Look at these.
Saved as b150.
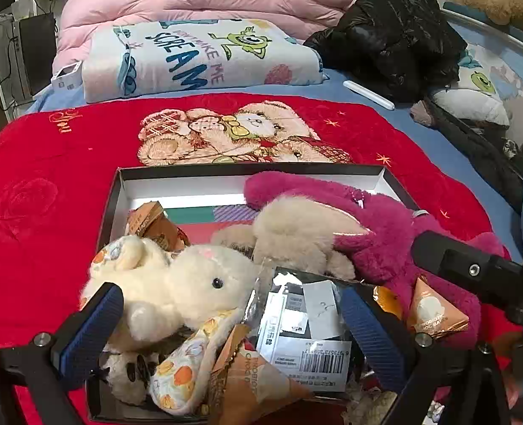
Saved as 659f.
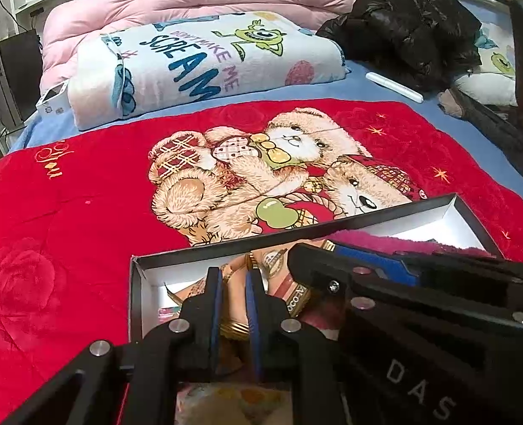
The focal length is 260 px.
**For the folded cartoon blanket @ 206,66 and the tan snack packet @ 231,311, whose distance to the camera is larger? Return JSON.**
{"result": "folded cartoon blanket"}

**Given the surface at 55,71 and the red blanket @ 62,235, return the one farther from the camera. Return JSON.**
{"result": "surface at 55,71"}

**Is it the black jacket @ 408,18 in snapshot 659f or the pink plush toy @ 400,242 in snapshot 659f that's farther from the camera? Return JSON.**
{"result": "black jacket"}

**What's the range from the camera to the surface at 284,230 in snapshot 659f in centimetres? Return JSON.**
{"result_cm": 17.6}

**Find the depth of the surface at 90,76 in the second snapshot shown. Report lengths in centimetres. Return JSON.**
{"result_cm": 31.8}

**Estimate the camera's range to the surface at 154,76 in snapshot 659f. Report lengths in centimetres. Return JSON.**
{"result_cm": 35.7}

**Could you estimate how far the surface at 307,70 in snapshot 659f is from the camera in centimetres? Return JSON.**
{"result_cm": 49.4}

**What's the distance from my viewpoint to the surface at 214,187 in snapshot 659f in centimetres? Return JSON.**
{"result_cm": 25.6}

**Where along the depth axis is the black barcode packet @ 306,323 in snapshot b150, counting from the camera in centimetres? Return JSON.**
{"result_cm": 13.5}

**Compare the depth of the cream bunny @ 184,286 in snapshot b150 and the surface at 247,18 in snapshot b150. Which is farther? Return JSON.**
{"result": "surface at 247,18 in snapshot b150"}

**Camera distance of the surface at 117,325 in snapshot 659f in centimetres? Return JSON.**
{"result_cm": 14.9}

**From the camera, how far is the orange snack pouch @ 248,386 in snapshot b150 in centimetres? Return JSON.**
{"result_cm": 9.1}

